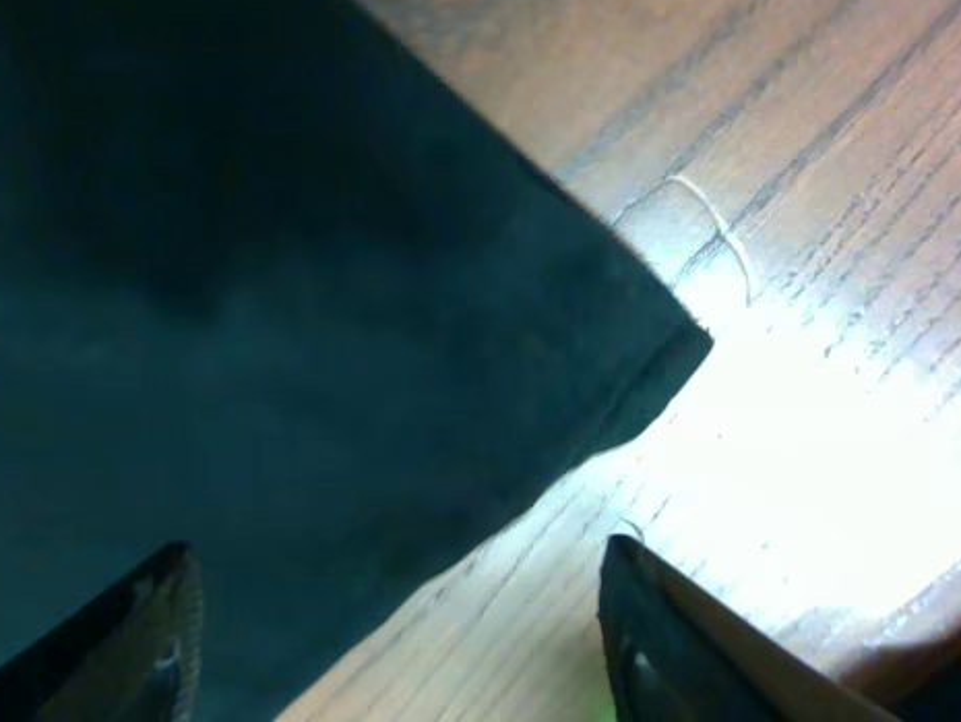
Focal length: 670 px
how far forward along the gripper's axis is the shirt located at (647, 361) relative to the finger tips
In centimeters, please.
5.1

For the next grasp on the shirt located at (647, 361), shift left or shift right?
right

